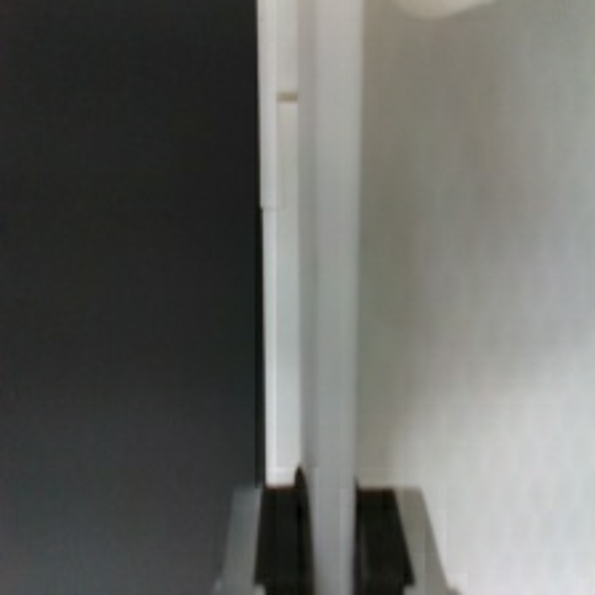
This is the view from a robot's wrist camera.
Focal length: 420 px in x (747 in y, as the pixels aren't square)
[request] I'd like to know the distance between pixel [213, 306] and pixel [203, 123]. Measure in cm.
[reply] Straight line: 3.4 cm.
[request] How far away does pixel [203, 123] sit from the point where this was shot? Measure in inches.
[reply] It's 5.4 in away.
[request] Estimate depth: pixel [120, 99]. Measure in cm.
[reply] Close to 13.9 cm.
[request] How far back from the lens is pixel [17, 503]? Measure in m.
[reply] Looks like 0.163 m.
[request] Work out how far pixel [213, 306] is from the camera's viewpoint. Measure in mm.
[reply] The camera is 143 mm from pixel [213, 306].
